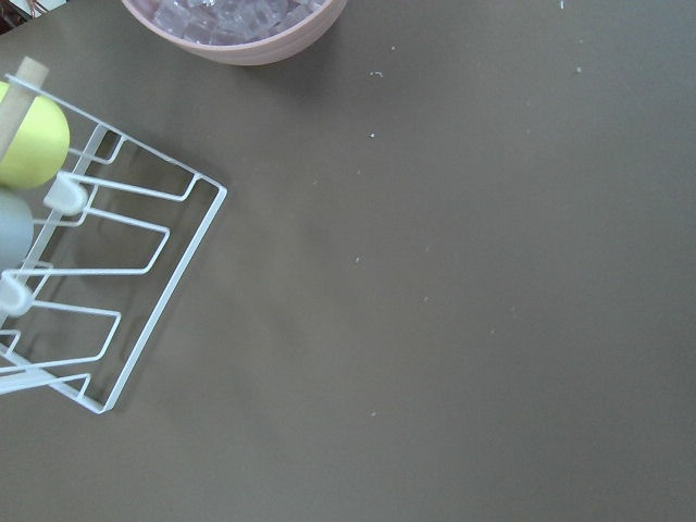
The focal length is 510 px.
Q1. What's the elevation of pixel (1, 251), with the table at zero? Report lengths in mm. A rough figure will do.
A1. approximately 104 mm

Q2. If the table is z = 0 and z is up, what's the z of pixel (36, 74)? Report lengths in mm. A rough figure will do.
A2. approximately 174 mm

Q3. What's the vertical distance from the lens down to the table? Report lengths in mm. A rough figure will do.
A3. approximately 431 mm

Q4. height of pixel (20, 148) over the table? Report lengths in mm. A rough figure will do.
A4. approximately 118 mm

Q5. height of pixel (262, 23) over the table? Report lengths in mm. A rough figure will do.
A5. approximately 48 mm

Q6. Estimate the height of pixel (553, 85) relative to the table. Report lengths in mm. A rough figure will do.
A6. approximately 0 mm

